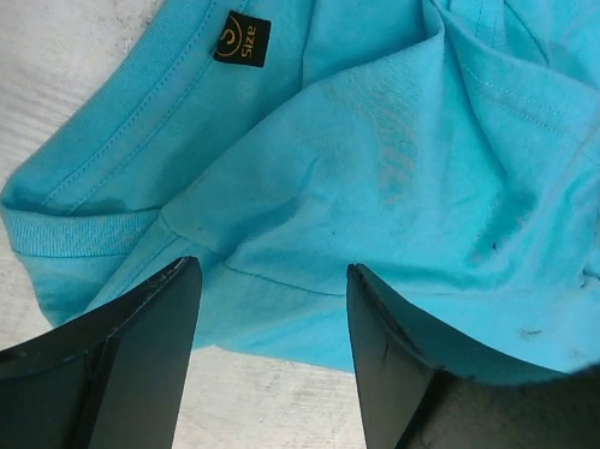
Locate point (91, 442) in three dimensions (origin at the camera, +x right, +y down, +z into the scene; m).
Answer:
(-0.032, 0.033, 0.071)

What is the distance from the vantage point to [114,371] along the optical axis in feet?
0.27

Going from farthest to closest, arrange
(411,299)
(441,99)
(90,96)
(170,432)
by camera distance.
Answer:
(411,299) → (441,99) → (90,96) → (170,432)

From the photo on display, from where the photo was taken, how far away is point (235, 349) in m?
0.22

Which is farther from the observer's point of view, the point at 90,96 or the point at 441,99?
the point at 441,99

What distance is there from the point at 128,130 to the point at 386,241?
0.376 feet

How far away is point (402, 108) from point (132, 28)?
9.5 cm

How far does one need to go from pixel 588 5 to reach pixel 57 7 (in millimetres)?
192

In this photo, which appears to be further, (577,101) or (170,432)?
(577,101)

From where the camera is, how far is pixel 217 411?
9.67 inches

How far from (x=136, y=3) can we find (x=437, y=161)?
0.12 meters

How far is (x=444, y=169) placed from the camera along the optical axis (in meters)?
0.20

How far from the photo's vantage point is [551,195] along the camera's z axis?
205 millimetres

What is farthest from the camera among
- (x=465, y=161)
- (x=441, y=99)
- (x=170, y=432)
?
(x=465, y=161)

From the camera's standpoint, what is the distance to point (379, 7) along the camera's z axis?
16.1 centimetres

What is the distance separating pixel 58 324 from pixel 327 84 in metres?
0.14

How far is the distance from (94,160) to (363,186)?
101 mm

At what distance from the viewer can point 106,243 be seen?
0.17m

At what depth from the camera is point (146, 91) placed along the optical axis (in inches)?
6.18

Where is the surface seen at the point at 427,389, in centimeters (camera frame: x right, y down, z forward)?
(1.7, 2.2, 6.4)

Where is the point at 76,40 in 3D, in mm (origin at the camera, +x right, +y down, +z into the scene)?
(-71, -58, 145)

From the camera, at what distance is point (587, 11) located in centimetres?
18.5

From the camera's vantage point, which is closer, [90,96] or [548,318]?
[90,96]
